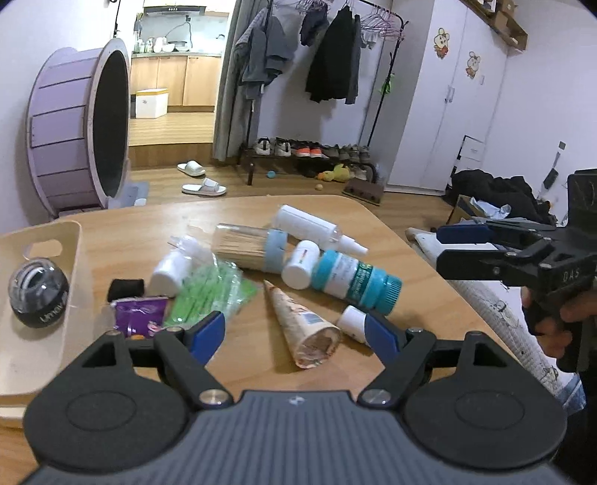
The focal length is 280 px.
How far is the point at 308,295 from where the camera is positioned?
0.309 meters

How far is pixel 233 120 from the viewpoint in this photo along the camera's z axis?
1724 millimetres

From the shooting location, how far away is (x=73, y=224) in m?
0.217

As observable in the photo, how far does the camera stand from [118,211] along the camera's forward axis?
374mm

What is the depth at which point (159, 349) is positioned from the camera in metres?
0.084

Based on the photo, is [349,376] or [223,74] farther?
[223,74]

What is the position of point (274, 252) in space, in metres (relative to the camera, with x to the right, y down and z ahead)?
(-0.022, 0.001, 0.296)

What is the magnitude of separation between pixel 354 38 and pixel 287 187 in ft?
3.678

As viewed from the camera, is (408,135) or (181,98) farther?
(181,98)

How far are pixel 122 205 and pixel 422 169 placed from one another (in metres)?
2.194

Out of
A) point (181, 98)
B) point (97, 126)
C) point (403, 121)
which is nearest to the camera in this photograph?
point (97, 126)

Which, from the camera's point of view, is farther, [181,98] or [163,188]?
[181,98]

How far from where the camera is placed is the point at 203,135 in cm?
204.5

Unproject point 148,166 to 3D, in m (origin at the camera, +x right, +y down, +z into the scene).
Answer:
(-1.103, -0.635, 1.810)

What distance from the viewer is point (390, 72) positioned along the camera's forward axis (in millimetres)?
1758

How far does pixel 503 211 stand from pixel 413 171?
1127 millimetres

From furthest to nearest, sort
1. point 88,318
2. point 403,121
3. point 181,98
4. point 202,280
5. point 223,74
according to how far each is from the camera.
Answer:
point 181,98
point 403,121
point 223,74
point 202,280
point 88,318

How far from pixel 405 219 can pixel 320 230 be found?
1.651 m

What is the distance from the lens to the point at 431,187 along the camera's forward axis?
2263 mm

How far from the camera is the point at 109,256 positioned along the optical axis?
292mm

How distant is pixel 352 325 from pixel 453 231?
135 mm

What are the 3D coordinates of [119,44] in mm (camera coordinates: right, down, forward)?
(-756, -885, 759)

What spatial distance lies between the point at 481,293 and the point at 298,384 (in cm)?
49.3
